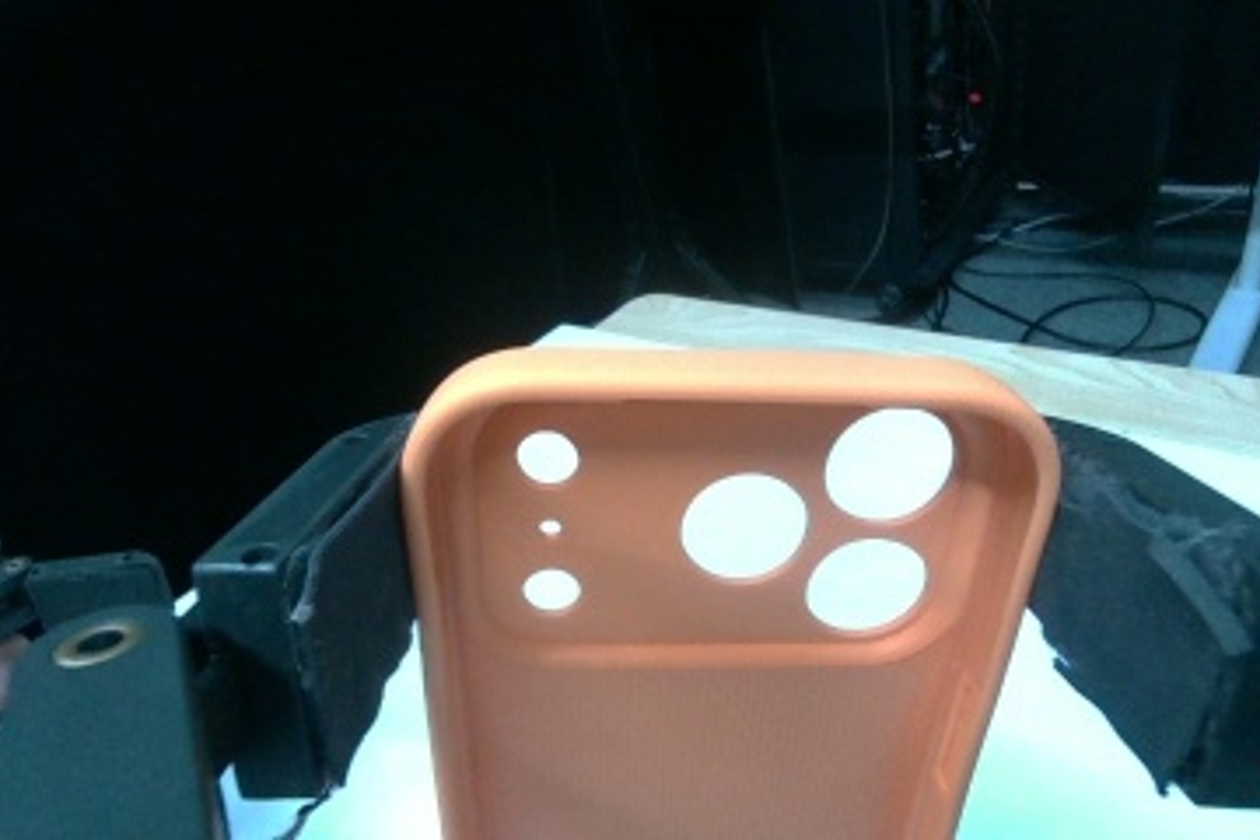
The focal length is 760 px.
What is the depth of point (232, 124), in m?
0.94
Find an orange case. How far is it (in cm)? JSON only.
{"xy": [666, 708], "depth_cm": 10.0}
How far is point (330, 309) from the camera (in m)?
1.11
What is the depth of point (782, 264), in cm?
156.6
